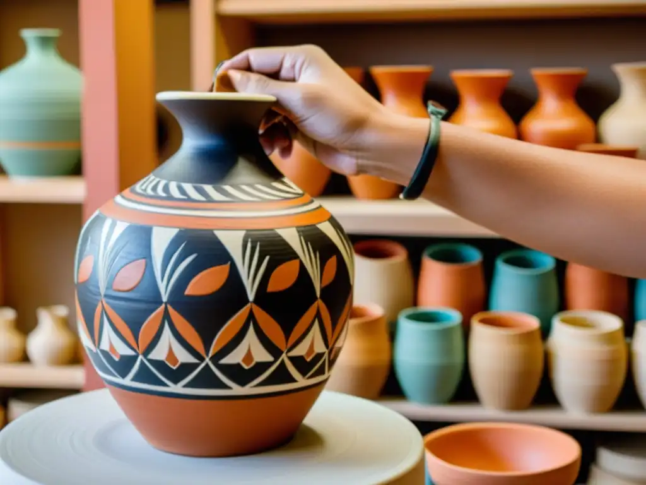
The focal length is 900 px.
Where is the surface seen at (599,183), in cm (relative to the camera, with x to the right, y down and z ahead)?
(31, -7, 102)

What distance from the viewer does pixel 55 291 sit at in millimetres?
2174

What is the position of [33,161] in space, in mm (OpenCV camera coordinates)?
(-598, -168, 1853)

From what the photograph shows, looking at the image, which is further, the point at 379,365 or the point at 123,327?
the point at 379,365

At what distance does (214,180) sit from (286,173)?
88cm

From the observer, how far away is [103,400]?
1.06 m

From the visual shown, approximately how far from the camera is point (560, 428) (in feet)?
6.02

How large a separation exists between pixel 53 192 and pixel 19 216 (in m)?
0.43

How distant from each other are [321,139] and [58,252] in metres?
1.30

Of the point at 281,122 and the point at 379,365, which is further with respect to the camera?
the point at 379,365

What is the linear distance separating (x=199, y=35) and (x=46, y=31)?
13.9 inches

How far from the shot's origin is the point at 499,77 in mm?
1716

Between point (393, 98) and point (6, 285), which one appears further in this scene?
point (6, 285)

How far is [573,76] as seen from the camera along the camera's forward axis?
1724 mm

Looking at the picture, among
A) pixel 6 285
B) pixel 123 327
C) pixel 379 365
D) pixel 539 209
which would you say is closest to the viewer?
pixel 123 327

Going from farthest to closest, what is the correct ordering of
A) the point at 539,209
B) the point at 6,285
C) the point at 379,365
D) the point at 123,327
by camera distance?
the point at 6,285 → the point at 379,365 → the point at 539,209 → the point at 123,327

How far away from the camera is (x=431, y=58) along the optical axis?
6.44ft

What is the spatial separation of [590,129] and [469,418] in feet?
1.97

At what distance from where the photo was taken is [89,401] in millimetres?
1057

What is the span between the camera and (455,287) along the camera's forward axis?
172cm

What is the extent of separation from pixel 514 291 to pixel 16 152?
1043 mm

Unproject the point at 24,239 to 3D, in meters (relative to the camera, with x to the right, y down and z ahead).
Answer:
(-0.72, -0.01, 2.17)

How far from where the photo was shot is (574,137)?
1.71 metres
